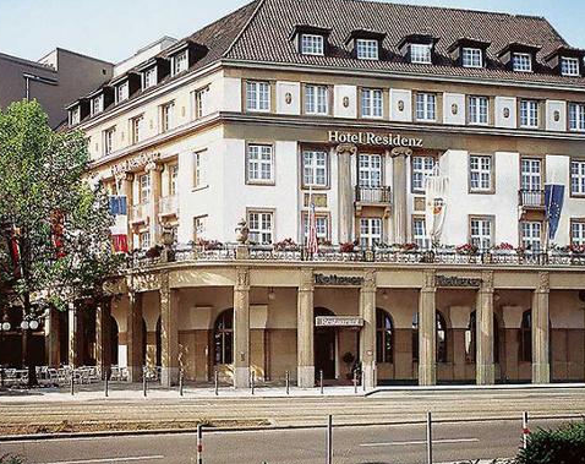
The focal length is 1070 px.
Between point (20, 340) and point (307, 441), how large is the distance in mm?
41902

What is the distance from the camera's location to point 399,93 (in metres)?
57.6

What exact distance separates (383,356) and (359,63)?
52.9 feet

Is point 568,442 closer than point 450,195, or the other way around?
point 568,442

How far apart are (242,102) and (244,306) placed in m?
11.0

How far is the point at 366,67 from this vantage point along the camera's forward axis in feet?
188

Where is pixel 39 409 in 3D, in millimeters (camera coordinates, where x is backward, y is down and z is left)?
(-36026, 6026, 8582)

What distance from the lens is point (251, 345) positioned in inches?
2192

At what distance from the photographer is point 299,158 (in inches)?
2202

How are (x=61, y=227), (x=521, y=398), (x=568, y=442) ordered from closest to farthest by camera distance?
(x=568, y=442) < (x=521, y=398) < (x=61, y=227)

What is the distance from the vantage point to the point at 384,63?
58.4 meters

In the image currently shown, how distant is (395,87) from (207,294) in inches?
592

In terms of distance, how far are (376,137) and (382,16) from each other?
10.1 meters

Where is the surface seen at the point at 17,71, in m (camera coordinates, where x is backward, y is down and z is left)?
(-79.38, -11.96, 20.50)

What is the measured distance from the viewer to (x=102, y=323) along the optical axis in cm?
6492

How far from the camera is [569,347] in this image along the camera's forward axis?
62319 mm

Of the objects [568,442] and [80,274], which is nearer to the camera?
[568,442]

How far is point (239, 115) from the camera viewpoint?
54369 mm

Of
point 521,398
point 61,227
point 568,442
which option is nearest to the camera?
point 568,442

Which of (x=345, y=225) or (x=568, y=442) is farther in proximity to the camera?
(x=345, y=225)

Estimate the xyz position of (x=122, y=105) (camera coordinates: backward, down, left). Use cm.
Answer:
(-6540, -774, 1040)

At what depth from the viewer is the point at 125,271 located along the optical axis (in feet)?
191

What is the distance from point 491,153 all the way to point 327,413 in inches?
1052
